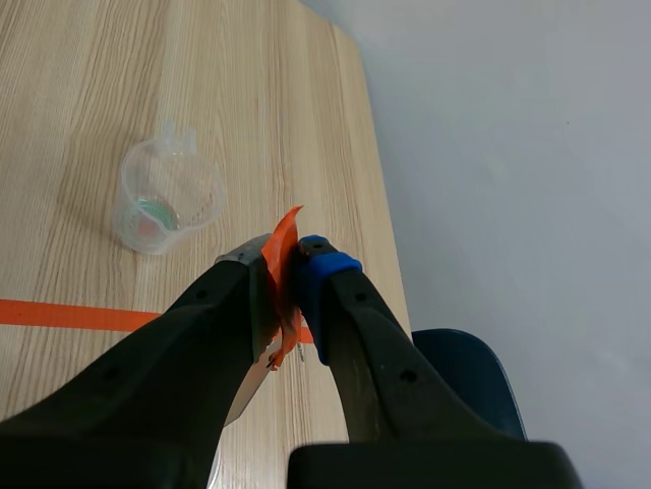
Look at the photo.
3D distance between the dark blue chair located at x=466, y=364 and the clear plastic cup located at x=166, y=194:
19 inches
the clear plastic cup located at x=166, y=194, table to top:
3 inches
